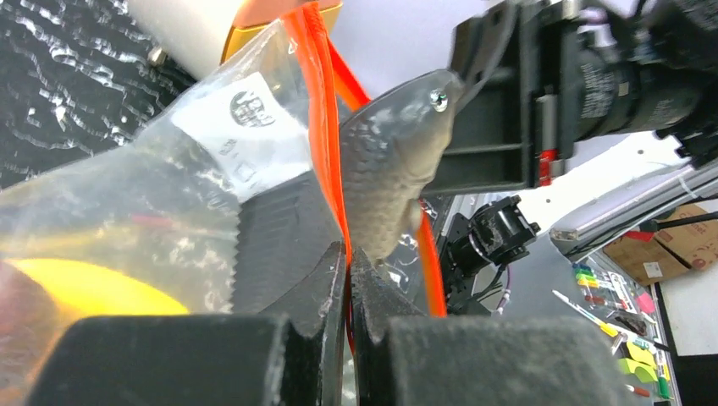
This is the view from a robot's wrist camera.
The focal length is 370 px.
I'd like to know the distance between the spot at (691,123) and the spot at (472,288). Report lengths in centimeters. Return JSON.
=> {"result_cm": 39.8}
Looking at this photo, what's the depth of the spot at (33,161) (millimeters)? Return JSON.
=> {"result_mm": 386}
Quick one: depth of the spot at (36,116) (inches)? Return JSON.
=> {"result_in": 16.3}
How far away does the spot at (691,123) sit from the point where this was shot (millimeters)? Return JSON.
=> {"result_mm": 240}
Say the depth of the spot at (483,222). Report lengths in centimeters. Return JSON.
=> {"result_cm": 52.6}
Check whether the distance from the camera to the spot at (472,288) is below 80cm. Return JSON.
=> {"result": true}
